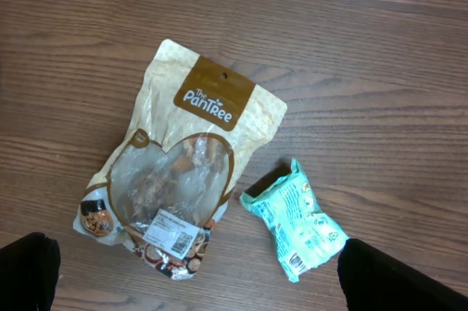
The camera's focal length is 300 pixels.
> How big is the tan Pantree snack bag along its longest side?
21.7 centimeters.
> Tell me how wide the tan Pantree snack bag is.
13.0 centimeters.
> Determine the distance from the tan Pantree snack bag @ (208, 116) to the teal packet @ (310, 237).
16.5 centimeters.
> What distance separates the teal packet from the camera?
31.1 centimeters.
